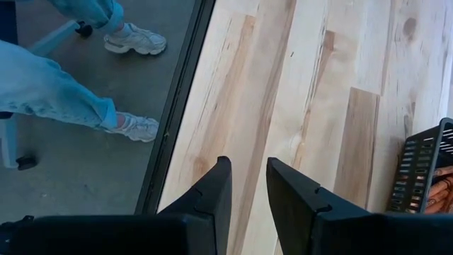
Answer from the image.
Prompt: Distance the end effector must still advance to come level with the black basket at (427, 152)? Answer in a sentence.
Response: Projected onto the approach axis, the distance from the fingertips to the black basket at (427, 152) comes to 4.3 in.

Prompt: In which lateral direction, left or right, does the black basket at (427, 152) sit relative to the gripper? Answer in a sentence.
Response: To reach the black basket at (427, 152), the hand has to go right.

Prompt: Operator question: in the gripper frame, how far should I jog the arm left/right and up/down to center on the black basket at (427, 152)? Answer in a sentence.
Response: The sideways and vertical offset from the gripper's axis to the black basket at (427, 152) is 7.3 in to the right and 1.9 in down.

